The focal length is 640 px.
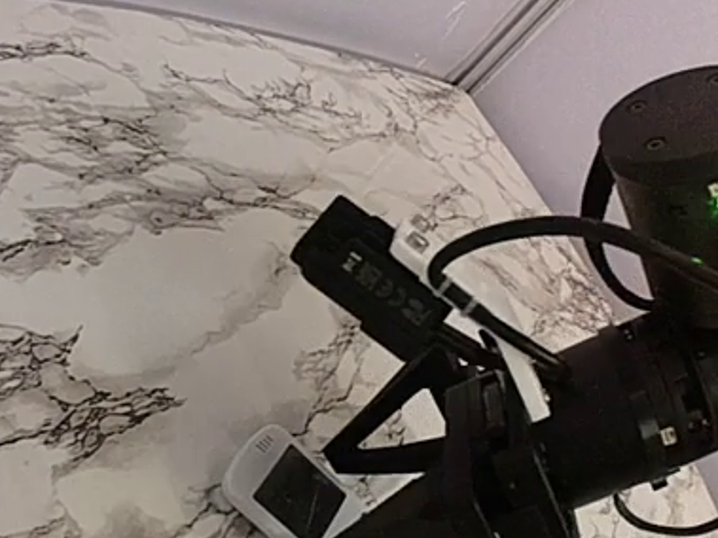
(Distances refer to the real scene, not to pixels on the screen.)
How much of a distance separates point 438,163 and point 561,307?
0.596ft

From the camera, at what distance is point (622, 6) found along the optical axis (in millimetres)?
700

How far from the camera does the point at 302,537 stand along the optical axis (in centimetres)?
25.5

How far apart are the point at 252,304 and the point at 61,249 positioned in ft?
0.357

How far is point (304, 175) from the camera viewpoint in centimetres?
45.4

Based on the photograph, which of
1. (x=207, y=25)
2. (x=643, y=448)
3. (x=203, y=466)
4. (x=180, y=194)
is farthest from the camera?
(x=207, y=25)

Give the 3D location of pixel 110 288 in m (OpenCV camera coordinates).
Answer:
(-0.120, 0.009, 0.294)

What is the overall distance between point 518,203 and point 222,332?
1.459ft

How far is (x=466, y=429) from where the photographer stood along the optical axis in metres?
0.197

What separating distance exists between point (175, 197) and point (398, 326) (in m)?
0.208

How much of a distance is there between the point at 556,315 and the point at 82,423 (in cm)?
45.6

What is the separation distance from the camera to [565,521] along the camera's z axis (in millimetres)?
193

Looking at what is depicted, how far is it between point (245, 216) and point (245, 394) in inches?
4.89

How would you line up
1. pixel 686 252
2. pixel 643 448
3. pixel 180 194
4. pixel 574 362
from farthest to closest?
1. pixel 180 194
2. pixel 574 362
3. pixel 643 448
4. pixel 686 252

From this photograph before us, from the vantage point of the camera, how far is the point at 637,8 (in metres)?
0.689

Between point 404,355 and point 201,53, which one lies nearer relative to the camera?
point 404,355

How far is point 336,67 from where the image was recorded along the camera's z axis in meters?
0.602

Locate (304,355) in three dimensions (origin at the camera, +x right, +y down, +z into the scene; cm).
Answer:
(-3.0, 4.7, 34.9)

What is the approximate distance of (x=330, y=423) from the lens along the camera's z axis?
33.2 cm

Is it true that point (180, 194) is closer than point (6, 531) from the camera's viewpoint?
No

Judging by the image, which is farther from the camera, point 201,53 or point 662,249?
point 201,53

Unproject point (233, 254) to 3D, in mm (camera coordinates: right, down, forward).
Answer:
(-71, -8, 361)

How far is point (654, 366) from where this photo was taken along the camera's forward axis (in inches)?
7.67
